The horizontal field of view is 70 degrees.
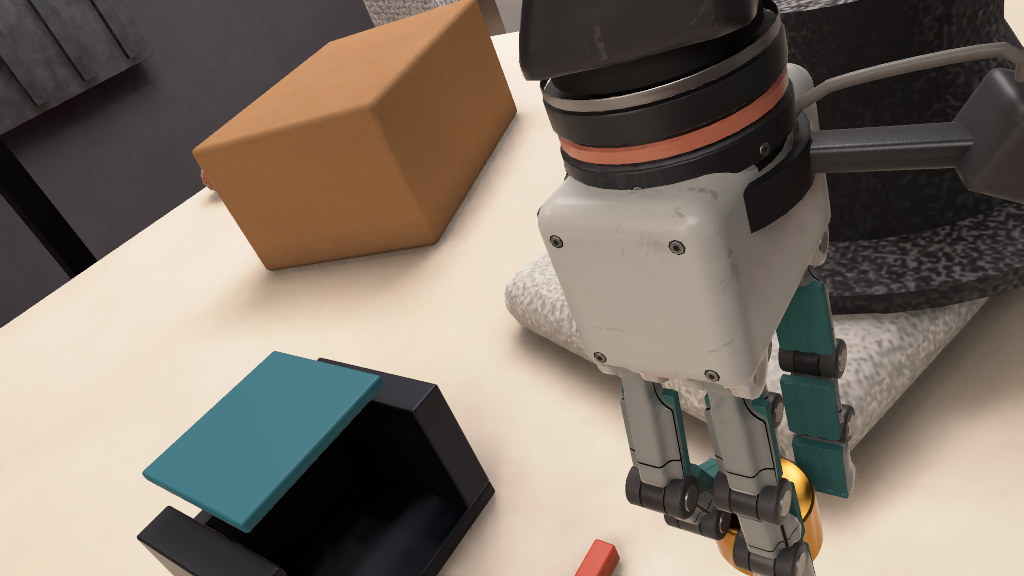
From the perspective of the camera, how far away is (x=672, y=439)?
0.231 metres

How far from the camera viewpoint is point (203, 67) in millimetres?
3187

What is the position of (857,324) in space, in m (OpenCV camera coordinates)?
(0.207, 0.022, 0.437)

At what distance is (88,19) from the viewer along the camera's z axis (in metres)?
2.710

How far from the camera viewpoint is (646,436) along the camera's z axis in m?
0.232

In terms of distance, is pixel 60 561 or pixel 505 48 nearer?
pixel 60 561

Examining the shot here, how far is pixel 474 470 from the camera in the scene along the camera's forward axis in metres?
0.483

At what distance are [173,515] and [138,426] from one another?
35.8 cm

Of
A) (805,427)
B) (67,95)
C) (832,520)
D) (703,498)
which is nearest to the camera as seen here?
(703,498)

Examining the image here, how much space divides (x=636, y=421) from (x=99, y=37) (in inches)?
123.47

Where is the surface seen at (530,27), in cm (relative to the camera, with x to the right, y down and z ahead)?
(0.4, -5.9, 16.5)

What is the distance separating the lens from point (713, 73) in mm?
164

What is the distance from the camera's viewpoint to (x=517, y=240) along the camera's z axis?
783 millimetres

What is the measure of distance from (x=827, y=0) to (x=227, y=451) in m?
0.440

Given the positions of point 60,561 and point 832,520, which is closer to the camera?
point 832,520

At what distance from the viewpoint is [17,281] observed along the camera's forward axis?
270.6 centimetres

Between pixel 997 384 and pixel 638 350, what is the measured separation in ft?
1.135

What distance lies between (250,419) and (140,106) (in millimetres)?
3019

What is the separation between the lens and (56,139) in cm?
276.7

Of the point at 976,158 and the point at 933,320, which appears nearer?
the point at 976,158

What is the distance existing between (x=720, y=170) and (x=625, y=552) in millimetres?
315

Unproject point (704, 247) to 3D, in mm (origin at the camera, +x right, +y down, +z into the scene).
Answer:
(45, -9, 170)

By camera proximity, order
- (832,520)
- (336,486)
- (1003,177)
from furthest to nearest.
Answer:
(336,486)
(832,520)
(1003,177)
